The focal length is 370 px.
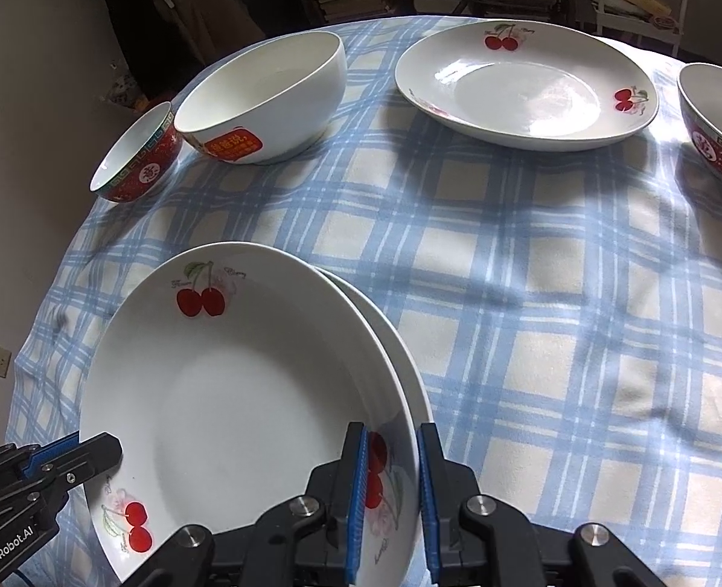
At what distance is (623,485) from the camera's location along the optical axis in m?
0.12

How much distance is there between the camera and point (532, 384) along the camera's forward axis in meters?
0.15

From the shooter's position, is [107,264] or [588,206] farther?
[107,264]

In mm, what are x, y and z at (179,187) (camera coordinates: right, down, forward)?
(-156, -94, 285)

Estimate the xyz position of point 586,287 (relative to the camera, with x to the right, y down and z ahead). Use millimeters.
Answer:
(106, -5, 154)

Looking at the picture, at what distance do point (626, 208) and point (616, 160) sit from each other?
38 mm

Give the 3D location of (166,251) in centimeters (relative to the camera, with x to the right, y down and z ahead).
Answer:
(-15.1, -3.6, 26.1)

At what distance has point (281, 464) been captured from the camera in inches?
5.49

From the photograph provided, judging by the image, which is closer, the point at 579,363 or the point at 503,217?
the point at 579,363

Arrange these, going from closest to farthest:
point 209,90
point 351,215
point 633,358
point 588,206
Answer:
point 633,358 → point 588,206 → point 351,215 → point 209,90

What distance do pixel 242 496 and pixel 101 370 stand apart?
0.339ft

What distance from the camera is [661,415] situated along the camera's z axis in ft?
0.40

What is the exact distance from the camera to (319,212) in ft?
0.71

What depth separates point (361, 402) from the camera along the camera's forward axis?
0.13 meters

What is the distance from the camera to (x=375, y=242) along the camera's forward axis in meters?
0.20

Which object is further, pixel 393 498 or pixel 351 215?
pixel 351 215

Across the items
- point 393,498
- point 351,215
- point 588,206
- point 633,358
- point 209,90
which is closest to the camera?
point 393,498

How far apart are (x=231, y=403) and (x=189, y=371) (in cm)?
3.2

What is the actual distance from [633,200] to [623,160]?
3.2 centimetres

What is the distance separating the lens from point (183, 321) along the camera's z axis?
0.17 meters

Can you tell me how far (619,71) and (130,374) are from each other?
0.38m

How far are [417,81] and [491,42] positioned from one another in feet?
0.32

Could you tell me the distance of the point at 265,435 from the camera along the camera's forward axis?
0.15m
